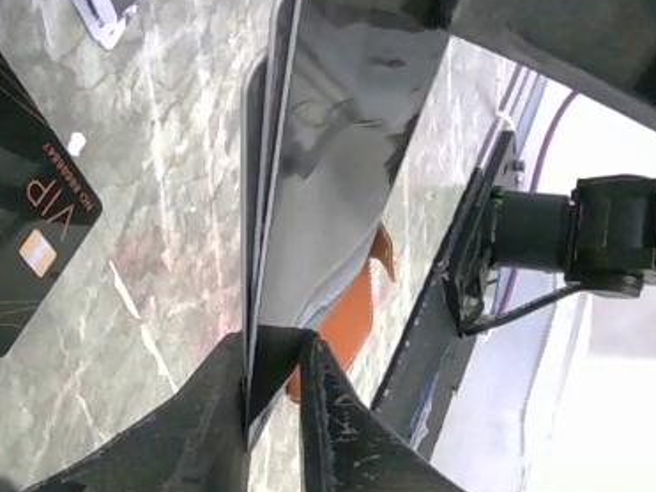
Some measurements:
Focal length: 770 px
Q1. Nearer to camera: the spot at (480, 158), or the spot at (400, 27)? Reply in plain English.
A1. That would be the spot at (400, 27).

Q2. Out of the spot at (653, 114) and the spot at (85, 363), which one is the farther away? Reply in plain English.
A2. It would be the spot at (85, 363).

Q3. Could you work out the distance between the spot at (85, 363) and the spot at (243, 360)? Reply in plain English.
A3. I get 0.114 m.

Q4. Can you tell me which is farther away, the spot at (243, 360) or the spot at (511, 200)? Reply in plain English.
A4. The spot at (511, 200) lies farther out.

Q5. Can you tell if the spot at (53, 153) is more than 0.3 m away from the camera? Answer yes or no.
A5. No.

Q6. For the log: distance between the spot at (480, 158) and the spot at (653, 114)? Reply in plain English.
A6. About 0.472 m apart.

